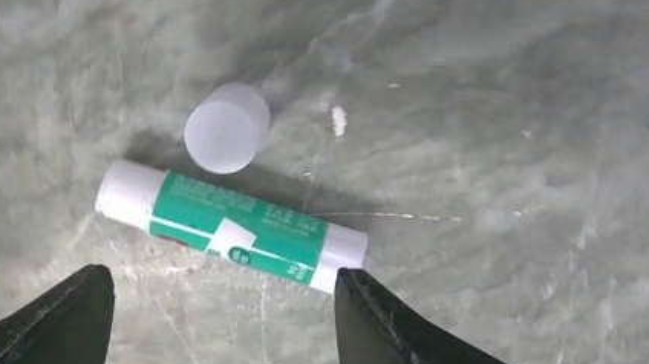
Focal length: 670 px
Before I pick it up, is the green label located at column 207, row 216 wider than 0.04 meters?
nope

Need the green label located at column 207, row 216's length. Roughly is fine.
It measures roughly 5 centimeters.

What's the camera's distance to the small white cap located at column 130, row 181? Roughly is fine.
About 19 centimeters.

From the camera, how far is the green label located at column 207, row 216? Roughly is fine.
About 18 centimeters from the camera.

